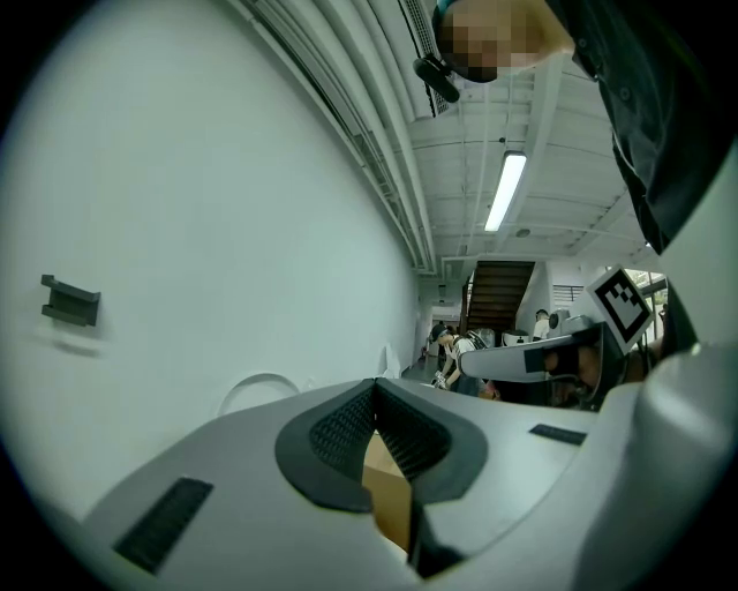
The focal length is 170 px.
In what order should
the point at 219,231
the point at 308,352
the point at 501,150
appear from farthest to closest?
the point at 501,150 → the point at 308,352 → the point at 219,231

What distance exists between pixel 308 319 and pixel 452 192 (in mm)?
2262

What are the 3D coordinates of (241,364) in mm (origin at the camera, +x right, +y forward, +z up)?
(-537, 598, -294)

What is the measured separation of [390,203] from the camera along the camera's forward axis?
6.504 feet

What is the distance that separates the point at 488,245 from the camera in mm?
2886

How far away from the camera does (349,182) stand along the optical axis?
1.352m

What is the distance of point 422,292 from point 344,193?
3.279m

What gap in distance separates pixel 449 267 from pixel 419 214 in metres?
1.848

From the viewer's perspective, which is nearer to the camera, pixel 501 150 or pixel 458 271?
pixel 501 150

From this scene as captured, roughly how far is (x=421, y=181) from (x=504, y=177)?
0.991 metres

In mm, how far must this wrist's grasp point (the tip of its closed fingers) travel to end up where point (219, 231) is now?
763

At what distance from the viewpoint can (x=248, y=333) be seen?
0.641 meters

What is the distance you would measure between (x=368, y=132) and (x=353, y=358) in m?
1.918

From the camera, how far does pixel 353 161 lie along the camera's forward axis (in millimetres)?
1394

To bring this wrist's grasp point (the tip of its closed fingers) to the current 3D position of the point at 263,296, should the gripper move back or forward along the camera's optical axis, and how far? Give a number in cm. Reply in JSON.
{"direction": "forward", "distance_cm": 60.0}

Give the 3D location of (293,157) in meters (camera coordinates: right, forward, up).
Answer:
(-0.436, 0.788, 0.766)

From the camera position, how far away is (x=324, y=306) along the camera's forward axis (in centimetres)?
110.8

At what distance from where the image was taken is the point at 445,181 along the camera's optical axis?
1.812m

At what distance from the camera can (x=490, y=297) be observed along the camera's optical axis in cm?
356.1

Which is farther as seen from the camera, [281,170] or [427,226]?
[427,226]

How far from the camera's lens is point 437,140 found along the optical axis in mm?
1311

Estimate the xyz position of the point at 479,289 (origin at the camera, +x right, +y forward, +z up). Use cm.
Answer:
(243.3, 356.6, 9.9)

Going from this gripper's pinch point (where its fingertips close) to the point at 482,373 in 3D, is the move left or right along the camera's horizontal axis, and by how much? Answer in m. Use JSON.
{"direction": "right", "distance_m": 0.094}

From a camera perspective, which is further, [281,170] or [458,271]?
[458,271]

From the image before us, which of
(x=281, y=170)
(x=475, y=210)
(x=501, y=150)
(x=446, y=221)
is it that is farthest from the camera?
(x=446, y=221)

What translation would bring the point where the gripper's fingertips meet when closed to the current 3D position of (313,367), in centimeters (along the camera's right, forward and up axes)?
(-36.2, 87.9, -40.0)

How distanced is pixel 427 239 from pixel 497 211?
1.072m
